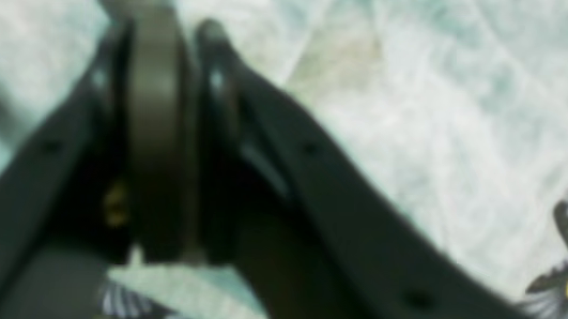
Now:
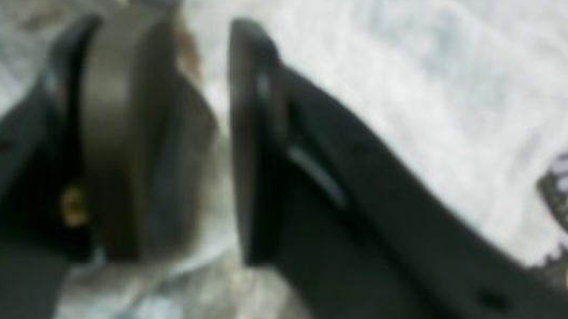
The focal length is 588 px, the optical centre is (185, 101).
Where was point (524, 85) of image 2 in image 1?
[556, 128]
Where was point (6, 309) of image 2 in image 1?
on the gripper
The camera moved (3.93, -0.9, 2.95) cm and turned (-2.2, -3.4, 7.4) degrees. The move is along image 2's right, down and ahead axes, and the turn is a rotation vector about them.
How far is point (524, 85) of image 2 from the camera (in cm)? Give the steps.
Same point in image 1: (556, 128)
Lens distortion: small
Without the rotation = (556, 128) rotated by (2.2, 3.4, -7.4) degrees = (606, 54)
Disparity in x = 606 − 524 = 82 px
Pixels from centre = 606 − 185 = 421 px
Depth = (focal length × move right − pixels from centre × move ahead) ÷ disparity = (588 × 3.93 − 421 × 2.95) ÷ 82 = (2310.84 − 1241.95) ÷ 82 = 1068.89 ÷ 82 = 13.0 cm
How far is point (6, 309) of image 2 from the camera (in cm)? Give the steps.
Same point in image 1: it moves with the camera, so can't triangulate
Depth ≈ 7.6 cm
